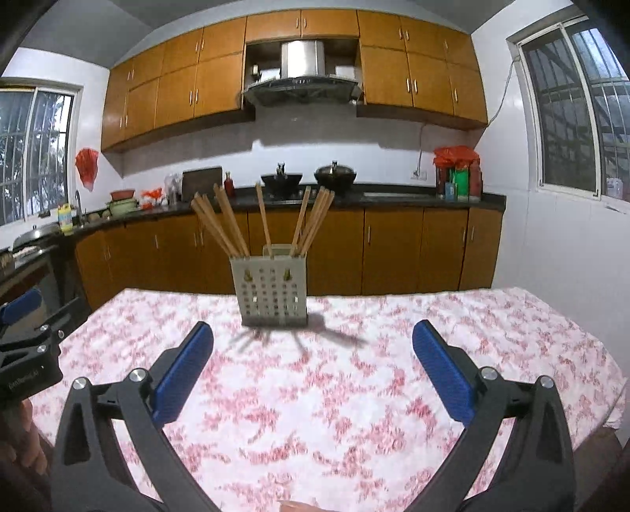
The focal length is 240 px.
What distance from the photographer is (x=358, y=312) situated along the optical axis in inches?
19.75

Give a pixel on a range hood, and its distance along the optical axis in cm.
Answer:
(301, 85), 139.9 cm

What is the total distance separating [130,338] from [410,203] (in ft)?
5.280

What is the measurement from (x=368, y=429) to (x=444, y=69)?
7.589ft

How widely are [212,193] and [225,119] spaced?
0.677 metres

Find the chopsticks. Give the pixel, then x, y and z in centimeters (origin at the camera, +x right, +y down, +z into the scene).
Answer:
[232,221], at (-12.6, -5.5, 36.1)

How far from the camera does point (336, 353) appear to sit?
377 millimetres

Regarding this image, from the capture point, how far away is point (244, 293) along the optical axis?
16.96 inches

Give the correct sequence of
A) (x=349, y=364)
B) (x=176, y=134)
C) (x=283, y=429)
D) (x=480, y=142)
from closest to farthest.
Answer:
(x=283, y=429)
(x=349, y=364)
(x=480, y=142)
(x=176, y=134)

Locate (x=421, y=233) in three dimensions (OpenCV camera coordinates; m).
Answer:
(0.743, -0.160, 1.552)

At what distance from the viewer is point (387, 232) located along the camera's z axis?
1.559 metres

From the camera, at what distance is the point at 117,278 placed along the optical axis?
1489mm

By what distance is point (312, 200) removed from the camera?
5.118 ft

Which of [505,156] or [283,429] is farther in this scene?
[505,156]

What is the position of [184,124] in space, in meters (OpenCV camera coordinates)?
(-1.102, -1.126, 1.621)

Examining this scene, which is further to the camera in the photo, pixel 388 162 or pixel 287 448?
pixel 388 162

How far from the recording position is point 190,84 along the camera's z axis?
4.648ft

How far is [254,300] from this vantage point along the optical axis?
1.435 feet

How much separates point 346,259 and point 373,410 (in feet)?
4.548
